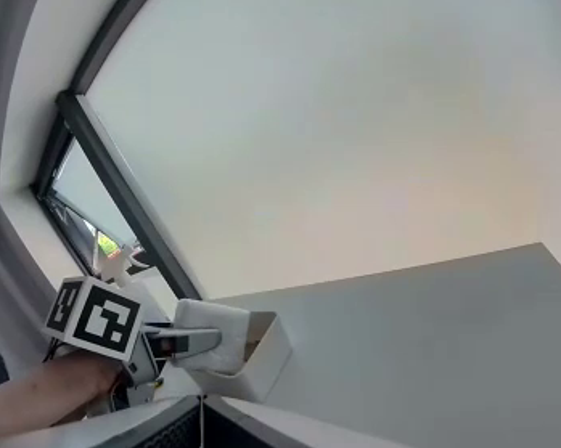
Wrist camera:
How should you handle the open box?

Grip it gently by a side wall and keep it upright so nothing inside spills out.

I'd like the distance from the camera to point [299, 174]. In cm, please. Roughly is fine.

80cm

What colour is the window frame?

Dark grey or black

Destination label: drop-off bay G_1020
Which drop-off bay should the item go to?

G_1020

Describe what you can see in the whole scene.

The view is tilted, with a dark-framed window on the left and a large pale surface filling much of the upper area. Near the lower left, a person's arm reaches in beside a hand-held device carrying a cube with black and white markers. Next to it is an open white box, with a plain grey surface to the right.

